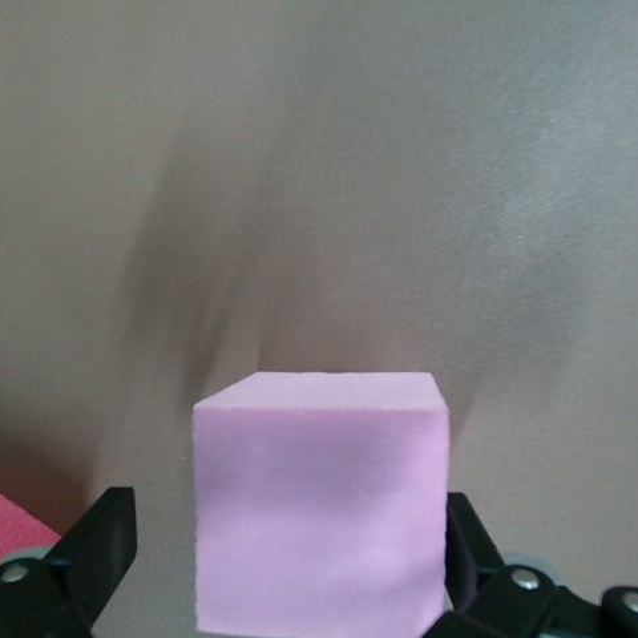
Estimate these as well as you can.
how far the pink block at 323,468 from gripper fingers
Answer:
52 millimeters
